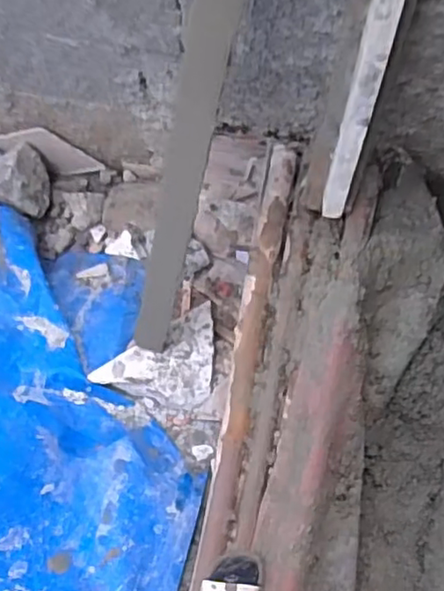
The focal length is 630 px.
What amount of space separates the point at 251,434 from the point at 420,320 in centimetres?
41.7

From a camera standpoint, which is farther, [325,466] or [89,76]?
[89,76]

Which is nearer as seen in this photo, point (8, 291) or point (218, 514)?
point (218, 514)

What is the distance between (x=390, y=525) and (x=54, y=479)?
73.4 centimetres

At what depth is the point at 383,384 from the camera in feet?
4.273

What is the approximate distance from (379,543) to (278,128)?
902 mm

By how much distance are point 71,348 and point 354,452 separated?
69.3 centimetres

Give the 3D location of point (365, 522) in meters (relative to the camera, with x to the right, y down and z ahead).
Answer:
(0.313, 0.494, 1.304)

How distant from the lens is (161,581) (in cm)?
121.6

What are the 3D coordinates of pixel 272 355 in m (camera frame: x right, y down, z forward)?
(0.095, 0.123, 1.212)

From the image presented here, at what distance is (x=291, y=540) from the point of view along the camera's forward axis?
43.20 inches

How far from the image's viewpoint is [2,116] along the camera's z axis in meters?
1.598

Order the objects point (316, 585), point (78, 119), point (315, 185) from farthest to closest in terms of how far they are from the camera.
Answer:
point (78, 119) > point (315, 185) > point (316, 585)

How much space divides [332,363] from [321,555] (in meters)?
0.369

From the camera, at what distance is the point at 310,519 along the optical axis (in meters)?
1.114

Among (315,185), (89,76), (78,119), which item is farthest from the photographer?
(78,119)

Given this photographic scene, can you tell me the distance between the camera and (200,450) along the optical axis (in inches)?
56.70

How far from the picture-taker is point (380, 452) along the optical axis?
133.2 centimetres

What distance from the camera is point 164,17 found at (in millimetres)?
1195

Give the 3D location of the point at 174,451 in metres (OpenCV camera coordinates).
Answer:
(-0.111, 0.373, 1.433)

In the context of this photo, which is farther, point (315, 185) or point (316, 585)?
point (315, 185)

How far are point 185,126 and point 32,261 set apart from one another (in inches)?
25.32

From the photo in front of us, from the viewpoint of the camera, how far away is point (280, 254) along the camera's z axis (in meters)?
1.268
